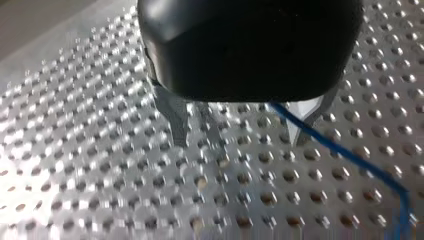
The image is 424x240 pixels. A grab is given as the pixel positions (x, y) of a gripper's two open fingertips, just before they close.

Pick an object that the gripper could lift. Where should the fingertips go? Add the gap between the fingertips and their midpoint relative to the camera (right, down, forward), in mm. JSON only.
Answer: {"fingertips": [[275, 139], [356, 153]], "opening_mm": 47, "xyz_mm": [60, 10, 185]}

